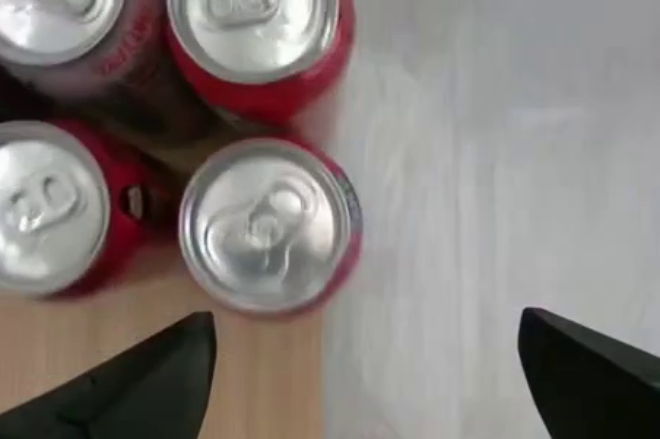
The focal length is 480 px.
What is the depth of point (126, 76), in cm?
16.2
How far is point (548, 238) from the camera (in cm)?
32.0
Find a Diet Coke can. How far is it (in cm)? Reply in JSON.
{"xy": [56, 210], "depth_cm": 15.2}
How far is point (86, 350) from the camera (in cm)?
27.7
